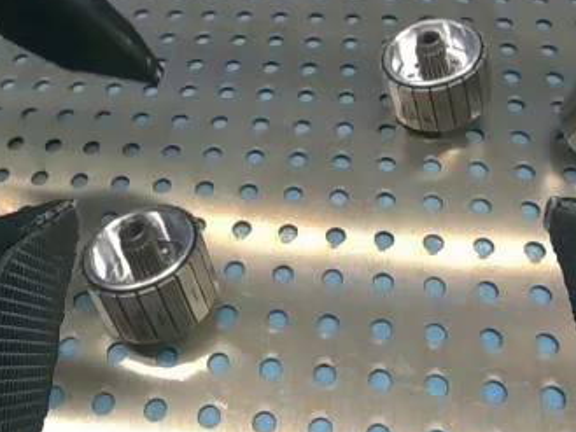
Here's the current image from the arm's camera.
Could a parallel gripper set to 5 cm close around the small ribbed silver metal roller @ (165, 257)? Return JSON. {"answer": true}
